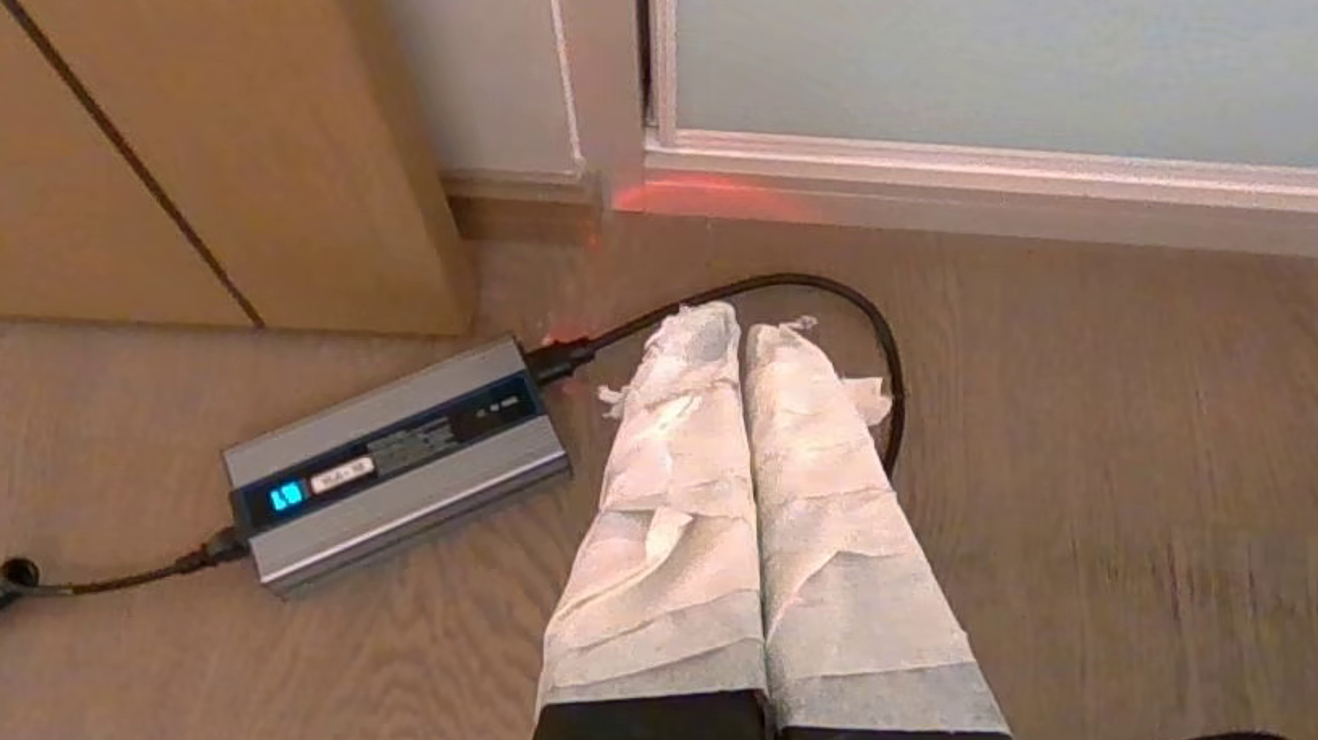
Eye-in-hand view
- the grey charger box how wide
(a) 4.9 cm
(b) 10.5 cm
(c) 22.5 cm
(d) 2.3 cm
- (b)
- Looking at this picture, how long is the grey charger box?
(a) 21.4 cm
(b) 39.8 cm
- (a)
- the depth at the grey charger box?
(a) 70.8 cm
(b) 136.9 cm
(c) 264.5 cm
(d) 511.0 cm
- (a)
